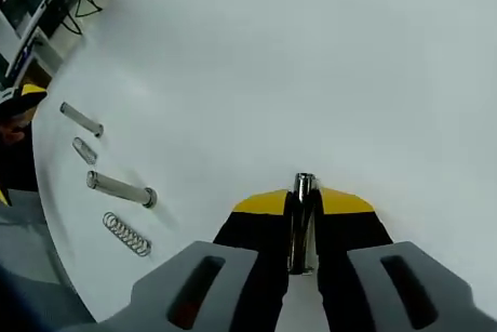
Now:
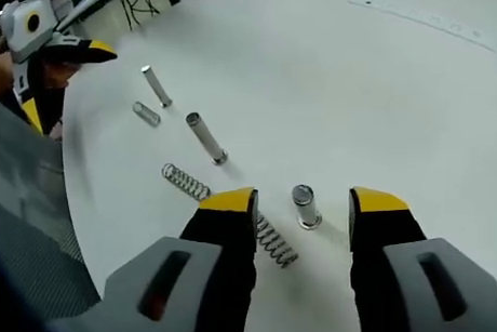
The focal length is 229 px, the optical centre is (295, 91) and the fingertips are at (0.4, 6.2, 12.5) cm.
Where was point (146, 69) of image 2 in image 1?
[61, 107]
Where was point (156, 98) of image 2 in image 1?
[86, 131]
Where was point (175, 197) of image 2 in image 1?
[122, 249]
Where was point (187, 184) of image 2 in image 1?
[127, 235]
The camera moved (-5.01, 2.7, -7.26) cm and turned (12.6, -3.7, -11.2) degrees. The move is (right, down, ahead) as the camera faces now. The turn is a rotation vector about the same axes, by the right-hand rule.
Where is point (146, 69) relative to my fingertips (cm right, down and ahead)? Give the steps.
In image 1: (61, 107)
Lens distortion: too large to triangulate
Estimated depth ≈ 22.0 cm
Right of the camera ≈ -17.0 cm
Down from the camera ≈ -2.4 cm
From the fingertips = (right, down, depth) − fingertips = (-17.0, -2.4, 22.0) − (0.4, 6.2, 12.5) = (-17.4, -8.6, 9.5) cm
Between the fingers? no
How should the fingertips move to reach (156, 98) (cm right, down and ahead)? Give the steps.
In image 1: (86, 131)
Lens distortion: too large to triangulate
Estimated depth ≈ 26.8 cm
Right of the camera ≈ -18.9 cm
Down from the camera ≈ 1.1 cm
From the fingertips = (right, down, depth) − fingertips = (-18.9, 1.1, 26.8) − (0.4, 6.2, 12.5) = (-19.3, -5.1, 14.3) cm
Between the fingers? no
